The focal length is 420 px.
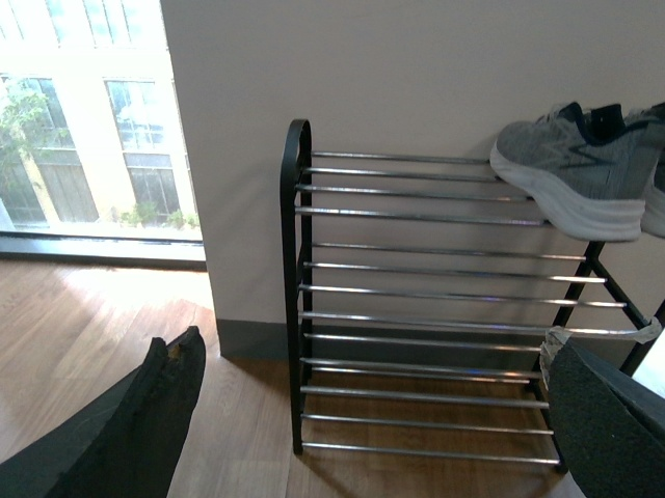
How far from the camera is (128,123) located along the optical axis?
3.398 ft

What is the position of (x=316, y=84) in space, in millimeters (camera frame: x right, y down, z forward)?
(-19, -203, 491)

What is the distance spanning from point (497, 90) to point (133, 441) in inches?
20.45

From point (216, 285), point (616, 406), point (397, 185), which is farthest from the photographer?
point (216, 285)

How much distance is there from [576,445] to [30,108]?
1324 mm

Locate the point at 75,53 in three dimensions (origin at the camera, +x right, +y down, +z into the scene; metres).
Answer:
(-0.590, -0.464, 0.943)

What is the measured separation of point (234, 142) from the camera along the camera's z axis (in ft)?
1.77

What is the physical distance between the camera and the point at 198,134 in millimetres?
537

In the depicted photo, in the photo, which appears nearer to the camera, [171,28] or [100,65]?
[171,28]

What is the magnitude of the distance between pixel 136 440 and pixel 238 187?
1.733 feet

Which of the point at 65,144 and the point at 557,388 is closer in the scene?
the point at 557,388

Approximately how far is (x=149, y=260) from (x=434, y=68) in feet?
3.03

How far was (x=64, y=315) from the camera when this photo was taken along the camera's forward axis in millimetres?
951

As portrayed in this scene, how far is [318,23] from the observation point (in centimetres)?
45.6

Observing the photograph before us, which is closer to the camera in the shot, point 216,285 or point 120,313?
point 216,285

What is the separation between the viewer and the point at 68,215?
1211mm

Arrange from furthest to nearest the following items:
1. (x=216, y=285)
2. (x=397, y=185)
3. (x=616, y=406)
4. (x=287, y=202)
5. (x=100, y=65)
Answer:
(x=100, y=65) > (x=216, y=285) > (x=397, y=185) > (x=287, y=202) > (x=616, y=406)

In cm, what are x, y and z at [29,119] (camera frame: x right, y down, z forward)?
(-78.0, -34.9, 105.9)

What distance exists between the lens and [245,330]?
78.3 cm

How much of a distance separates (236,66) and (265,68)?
3.5 cm

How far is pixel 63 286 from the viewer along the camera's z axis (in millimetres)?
1049

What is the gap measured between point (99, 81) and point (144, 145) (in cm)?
17.3

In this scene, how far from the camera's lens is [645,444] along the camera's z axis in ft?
0.23
